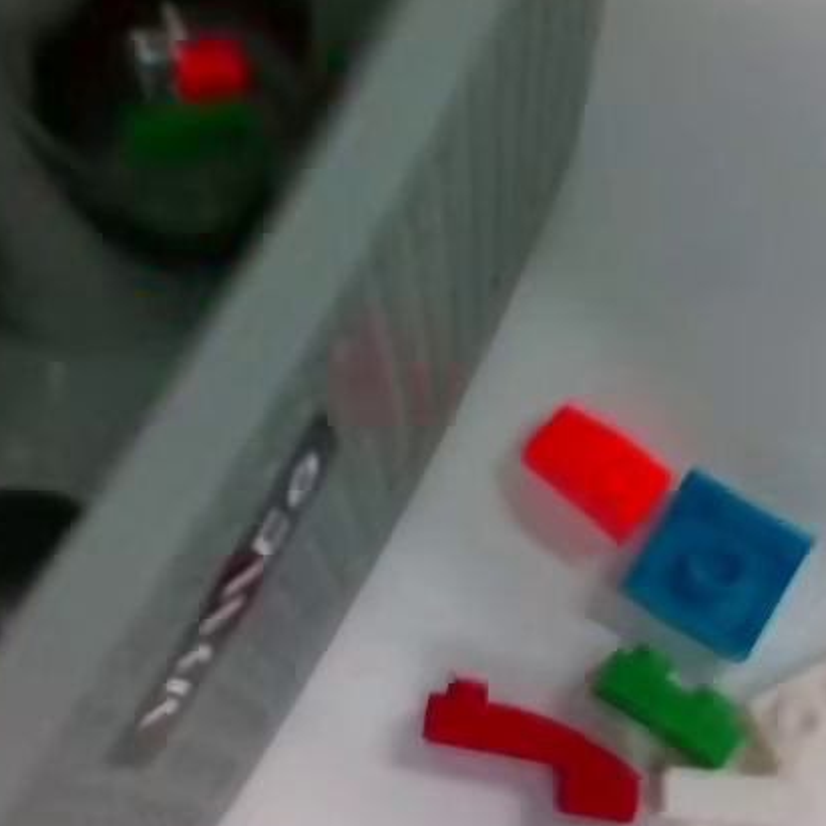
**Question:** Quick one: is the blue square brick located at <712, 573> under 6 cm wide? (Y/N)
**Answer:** Y

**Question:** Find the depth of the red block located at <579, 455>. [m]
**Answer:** roughly 0.280 m

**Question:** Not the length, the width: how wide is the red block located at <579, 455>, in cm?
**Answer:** roughly 2.1 cm

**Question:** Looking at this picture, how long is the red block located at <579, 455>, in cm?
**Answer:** roughly 3.2 cm

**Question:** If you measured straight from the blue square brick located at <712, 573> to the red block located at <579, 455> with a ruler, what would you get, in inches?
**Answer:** roughly 1.6 in

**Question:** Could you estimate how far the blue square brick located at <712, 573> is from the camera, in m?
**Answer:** roughly 0.276 m

